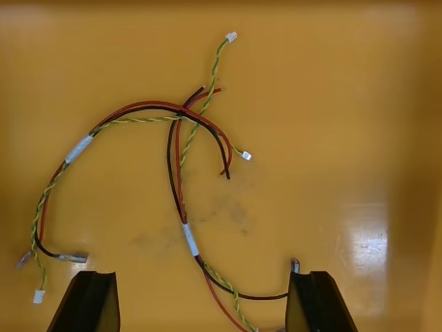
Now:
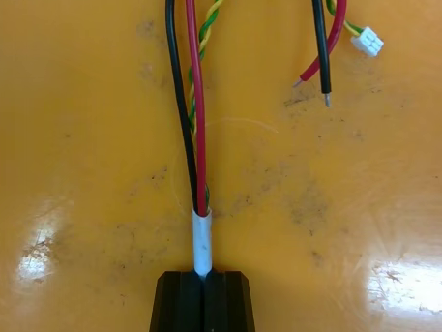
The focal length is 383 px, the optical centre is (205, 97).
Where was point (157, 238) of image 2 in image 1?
[181, 233]
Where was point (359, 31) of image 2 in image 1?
[242, 153]
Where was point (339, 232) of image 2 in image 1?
[251, 221]
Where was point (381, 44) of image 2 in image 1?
[251, 154]
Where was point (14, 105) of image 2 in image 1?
[120, 192]
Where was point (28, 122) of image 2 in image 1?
[126, 197]
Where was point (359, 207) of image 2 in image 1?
[257, 210]
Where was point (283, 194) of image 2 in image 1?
[227, 209]
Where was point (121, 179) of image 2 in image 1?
[164, 213]
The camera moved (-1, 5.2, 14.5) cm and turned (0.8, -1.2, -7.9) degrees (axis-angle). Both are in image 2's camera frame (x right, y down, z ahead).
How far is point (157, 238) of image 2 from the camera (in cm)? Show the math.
In image 1: (181, 233)
Lens distortion: small
Without the rotation = (181, 233) rotated by (-0.8, 1.2, 7.9) degrees = (170, 235)
Shift in x = 170 - 157 = 13 px
Pixels from centre = 170 - 205 = -35 px
Depth = (focal length × move right - pixels from centre × move ahead) / shift = (383 × (-1) - (-35) × 14.5) / 13 = (-383 - (-507.5)) / 13 = 124.5 / 13 = 9.6 cm
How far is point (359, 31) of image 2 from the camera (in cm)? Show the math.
In image 1: (242, 153)
Lens distortion: small
Without the rotation = (242, 153) rotated by (-0.8, 1.2, 7.9) degrees = (242, 164)
Shift in y = 164 - 31 = 133 px
Pixels from centre = 164 - 97 = 67 px
Depth = (focal length × move down - pixels from centre × move ahead) / shift = (383 × 5.2 - 67 × 14.5) / 133 = (1991.6 - 971.5) / 133 = 1020.1 / 133 = 7.7 cm
